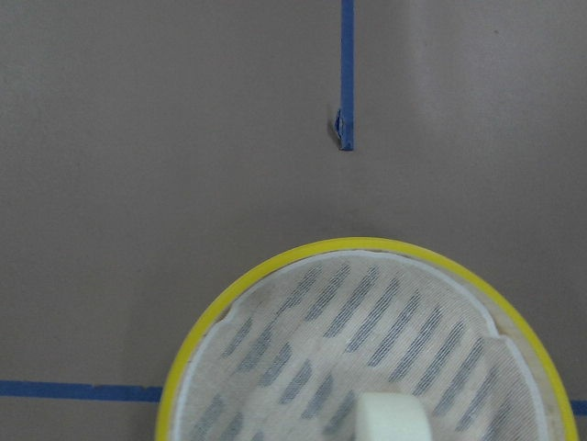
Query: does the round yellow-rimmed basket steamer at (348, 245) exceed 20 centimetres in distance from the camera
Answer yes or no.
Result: yes
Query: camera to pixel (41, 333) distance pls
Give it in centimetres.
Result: Looks like 28.8 centimetres.
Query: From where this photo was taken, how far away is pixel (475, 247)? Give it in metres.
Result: Its depth is about 0.302 metres.
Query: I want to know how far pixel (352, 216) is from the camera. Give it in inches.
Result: It's roughly 12.0 inches from the lens.
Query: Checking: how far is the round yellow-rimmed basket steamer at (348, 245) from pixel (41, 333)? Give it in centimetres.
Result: Around 21.6 centimetres, point to point.
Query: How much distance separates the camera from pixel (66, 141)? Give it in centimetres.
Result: About 31.4 centimetres from the camera.
